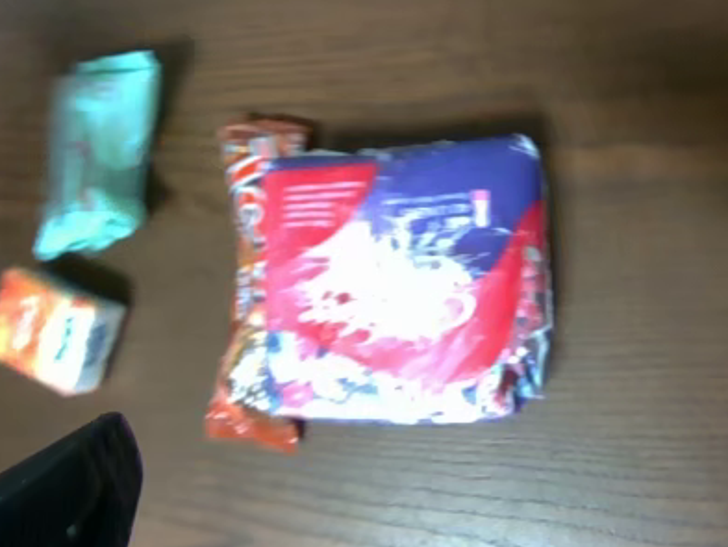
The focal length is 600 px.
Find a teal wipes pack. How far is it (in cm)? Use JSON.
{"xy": [104, 101], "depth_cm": 33.2}
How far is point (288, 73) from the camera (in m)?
0.353
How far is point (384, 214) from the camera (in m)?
0.262
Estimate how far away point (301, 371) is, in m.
0.264
